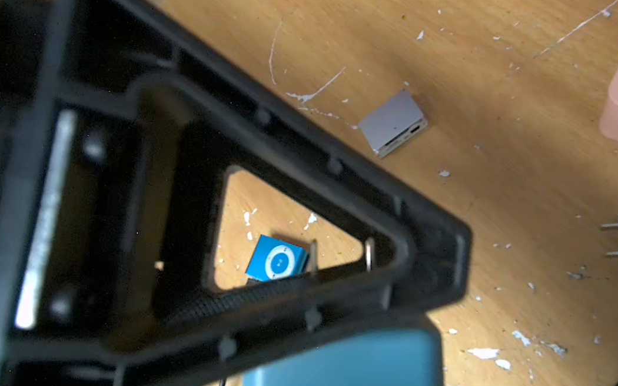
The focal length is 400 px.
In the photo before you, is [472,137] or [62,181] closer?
[62,181]

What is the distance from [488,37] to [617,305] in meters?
0.173

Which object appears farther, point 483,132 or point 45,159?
point 483,132

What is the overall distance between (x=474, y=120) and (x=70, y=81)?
0.771 ft

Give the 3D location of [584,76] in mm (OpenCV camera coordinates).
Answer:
(161, -63, 223)

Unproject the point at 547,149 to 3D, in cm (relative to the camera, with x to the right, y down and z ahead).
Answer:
(13.7, -2.3, 22.0)

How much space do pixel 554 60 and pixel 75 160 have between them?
0.864 feet

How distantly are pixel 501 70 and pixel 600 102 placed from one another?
0.059 m

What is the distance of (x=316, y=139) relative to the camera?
0.246 ft

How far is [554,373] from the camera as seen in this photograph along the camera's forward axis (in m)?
0.182

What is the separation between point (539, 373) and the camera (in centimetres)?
18.5

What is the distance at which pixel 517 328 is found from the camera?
196 mm

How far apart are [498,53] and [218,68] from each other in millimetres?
243

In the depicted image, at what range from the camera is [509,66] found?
24.9 centimetres

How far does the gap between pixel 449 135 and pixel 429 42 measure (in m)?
0.075

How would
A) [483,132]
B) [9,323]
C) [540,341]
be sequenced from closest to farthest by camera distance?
[9,323] < [540,341] < [483,132]

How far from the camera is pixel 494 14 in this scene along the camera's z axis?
10.55 inches

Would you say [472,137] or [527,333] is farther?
[472,137]

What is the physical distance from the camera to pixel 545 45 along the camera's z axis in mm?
242

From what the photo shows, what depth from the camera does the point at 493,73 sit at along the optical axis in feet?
0.828

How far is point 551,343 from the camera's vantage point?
187mm

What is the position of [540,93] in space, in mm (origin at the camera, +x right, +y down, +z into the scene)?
(140, -55, 233)

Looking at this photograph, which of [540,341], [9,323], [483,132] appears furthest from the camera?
[483,132]
